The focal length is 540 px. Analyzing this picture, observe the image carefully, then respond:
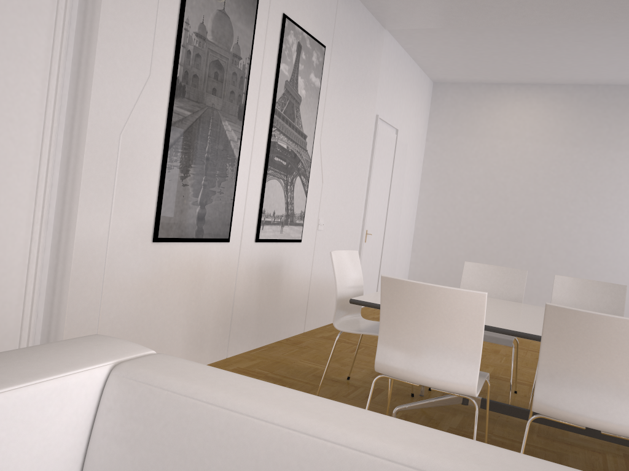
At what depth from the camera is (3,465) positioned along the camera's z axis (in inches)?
33.2

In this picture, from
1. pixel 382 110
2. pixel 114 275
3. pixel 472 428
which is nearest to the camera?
pixel 114 275

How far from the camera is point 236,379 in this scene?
3.27 ft

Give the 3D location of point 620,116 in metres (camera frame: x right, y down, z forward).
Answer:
(4.35, -1.53, 7.75)

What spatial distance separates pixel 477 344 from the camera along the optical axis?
2.37m

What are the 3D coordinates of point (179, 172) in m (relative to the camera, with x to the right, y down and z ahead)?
(-0.82, -0.31, 3.31)

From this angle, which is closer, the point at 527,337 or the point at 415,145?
the point at 527,337

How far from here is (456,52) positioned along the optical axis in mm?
7236

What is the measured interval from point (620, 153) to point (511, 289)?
4827mm

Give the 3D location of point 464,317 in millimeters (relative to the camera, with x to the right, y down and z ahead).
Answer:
(649, 406, 2354)

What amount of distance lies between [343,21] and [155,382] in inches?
189

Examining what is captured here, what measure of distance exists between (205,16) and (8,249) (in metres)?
1.78

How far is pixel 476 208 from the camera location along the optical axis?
856cm

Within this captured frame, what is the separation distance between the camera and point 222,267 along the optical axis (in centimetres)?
388

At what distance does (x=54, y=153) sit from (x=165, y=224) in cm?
77

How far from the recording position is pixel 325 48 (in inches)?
192

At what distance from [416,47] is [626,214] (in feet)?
12.5

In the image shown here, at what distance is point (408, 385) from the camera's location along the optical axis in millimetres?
3961

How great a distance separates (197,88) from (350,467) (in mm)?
2946

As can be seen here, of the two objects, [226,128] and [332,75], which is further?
[332,75]

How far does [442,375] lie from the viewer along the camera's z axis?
2411 mm

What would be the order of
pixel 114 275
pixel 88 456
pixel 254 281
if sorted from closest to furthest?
pixel 88 456 → pixel 114 275 → pixel 254 281
